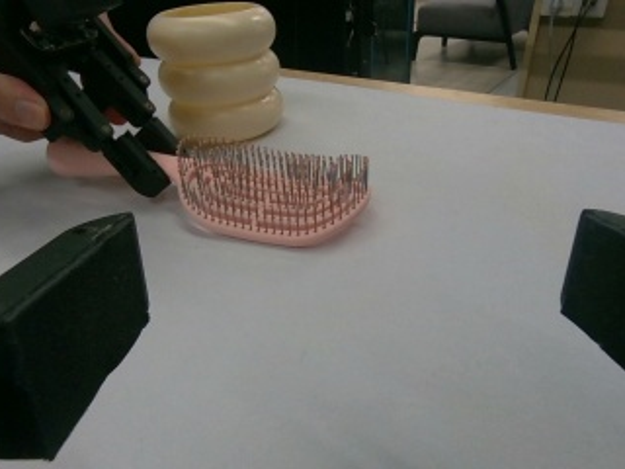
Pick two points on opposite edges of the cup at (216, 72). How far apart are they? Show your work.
True size ~ 9.7 cm
Endpoints: (159, 78), (277, 66)
Size in pixels = sqrt((277 - 159)**2 + (78 - 66)**2) = 119 px
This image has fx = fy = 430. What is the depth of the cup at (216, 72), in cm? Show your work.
Distance from the camera = focal length * true size / size in pixels = 430 * 9.7 / 119 = 35.1 cm
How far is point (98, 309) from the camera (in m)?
0.073
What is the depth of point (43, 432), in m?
0.060
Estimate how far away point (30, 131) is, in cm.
26.0
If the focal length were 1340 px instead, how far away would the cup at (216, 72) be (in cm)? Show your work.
Distance from the camera = focal length * true size / size in pixels = 1340 * 9.7 / 119 = 109.2 cm
